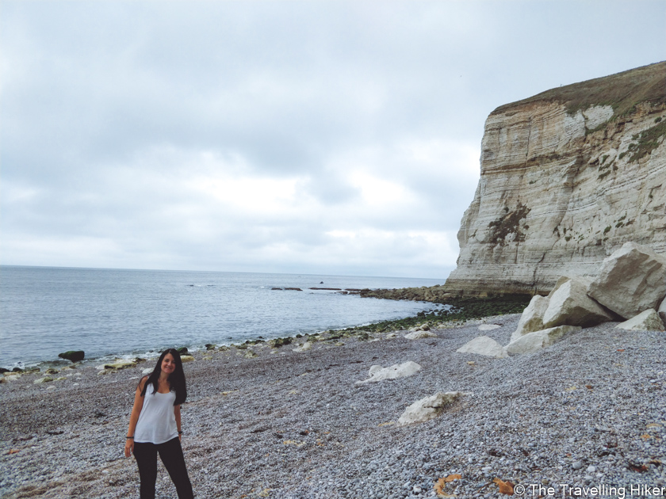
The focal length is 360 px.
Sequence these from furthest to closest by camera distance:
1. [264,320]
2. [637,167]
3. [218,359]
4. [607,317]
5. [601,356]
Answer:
[264,320] > [637,167] > [218,359] > [607,317] > [601,356]

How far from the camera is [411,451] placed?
5.09 m

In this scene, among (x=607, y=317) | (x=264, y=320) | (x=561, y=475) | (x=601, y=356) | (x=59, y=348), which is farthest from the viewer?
(x=264, y=320)

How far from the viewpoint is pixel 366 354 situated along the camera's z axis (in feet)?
55.1

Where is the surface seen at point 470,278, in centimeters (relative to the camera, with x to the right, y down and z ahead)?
(1722, 362, 4538)

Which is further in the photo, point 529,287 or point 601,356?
point 529,287

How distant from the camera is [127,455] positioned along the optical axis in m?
4.55

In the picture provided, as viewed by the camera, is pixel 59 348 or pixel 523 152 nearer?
pixel 59 348

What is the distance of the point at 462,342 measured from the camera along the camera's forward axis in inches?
632

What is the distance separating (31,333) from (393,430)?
108 ft

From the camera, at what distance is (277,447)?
6477 millimetres

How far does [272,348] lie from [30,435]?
1393 centimetres

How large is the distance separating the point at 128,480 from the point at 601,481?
21.4 ft

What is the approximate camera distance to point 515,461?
4164 mm

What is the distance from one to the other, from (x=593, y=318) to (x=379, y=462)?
31.0ft

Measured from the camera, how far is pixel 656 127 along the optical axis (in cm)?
2905

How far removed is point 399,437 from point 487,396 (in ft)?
6.65

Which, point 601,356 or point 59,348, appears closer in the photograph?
point 601,356

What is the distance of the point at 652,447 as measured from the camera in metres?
3.91

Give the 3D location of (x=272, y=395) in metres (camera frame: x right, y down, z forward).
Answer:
(-1.76, 4.24, 10.52)

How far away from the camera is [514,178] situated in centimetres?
4309

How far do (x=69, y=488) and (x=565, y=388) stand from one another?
8.22 m

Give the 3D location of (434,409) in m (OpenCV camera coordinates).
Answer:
(1.89, 2.97, 6.74)
